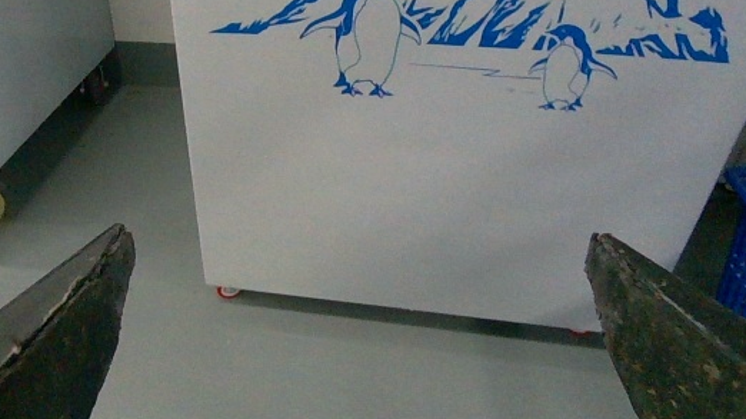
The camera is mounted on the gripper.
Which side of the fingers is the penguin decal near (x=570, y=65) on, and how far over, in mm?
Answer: right 210
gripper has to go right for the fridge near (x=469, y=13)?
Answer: Yep.
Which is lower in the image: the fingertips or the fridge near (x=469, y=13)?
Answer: The fingertips.
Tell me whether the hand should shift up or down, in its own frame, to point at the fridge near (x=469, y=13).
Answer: down
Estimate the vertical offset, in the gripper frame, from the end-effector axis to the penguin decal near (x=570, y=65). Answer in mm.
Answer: down 120
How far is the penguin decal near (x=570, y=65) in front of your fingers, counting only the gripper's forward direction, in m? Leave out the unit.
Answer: 0.359
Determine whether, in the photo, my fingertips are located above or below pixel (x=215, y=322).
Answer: Above.
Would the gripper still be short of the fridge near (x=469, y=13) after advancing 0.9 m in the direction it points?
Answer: Nope.
